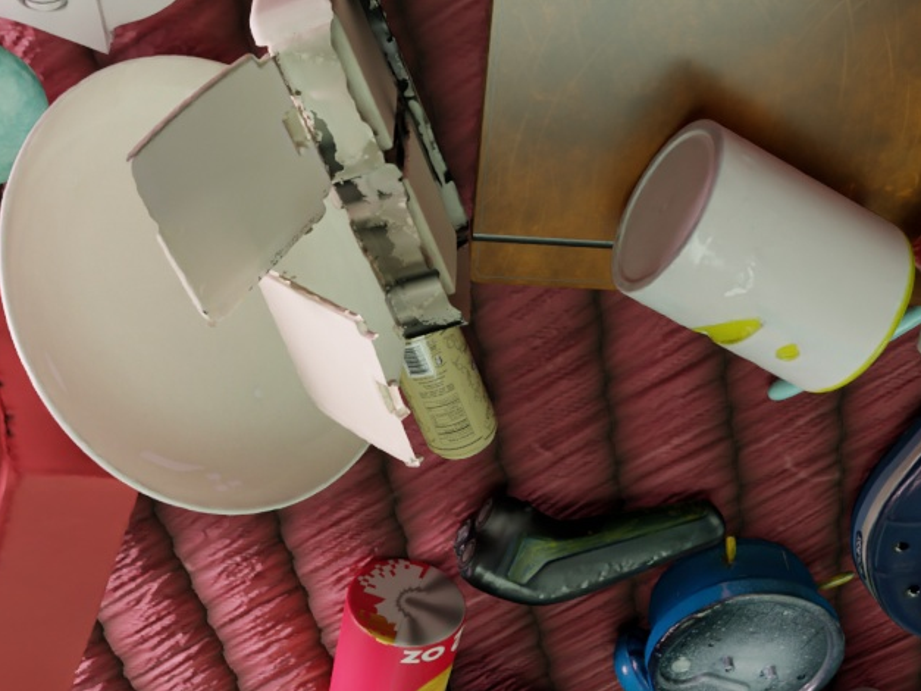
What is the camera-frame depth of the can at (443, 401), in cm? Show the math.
Opposite edges: (422, 334), (471, 456)
Real size across the view ≈ 6.4 cm
Size in pixels = sqrt((471 - 422)^2 + (456 - 334)^2) = 131 px
Focal length ≈ 1350 px
Depth = focal length * real size / size in pixels = 1350 * 6.4 / 131 = 66.0 cm
